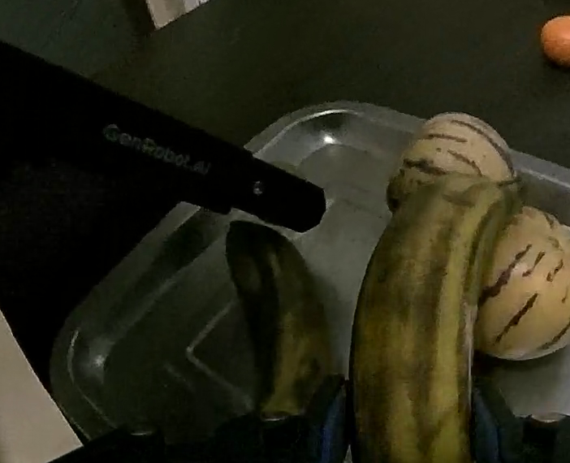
Input: Report the depth value at the striped melon at x=532, y=287.
Output: Approximately 6.6 inches
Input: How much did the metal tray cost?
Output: I can't tell the tray's price from a photo.
Input: In terms of distance from the camera, does the point at x=327, y=159 exceed the point at x=321, y=283? True or false?
Output: True
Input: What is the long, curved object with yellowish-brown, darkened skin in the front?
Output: It's a banana with browning skin.
Input: Give the 3D distance separating the spotted yellow banana at x=414, y=336 and the striped melon at x=532, y=287.
Output: Approximately 2.4 inches
Input: Which of the point at x=55, y=41 or the spotted yellow banana at x=414, y=336 is the shorter distance from the camera?
Output: The spotted yellow banana at x=414, y=336
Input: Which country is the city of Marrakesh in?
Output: Morocco
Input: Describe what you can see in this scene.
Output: A metal tray on a dark surface holds some fruit, including a browning banana and two pale, round fruits with dark stripes. A black gripper finger with lettering on it reaches in over the tray. Part of a round orange object shows at the right edge, and the lighting is dim.
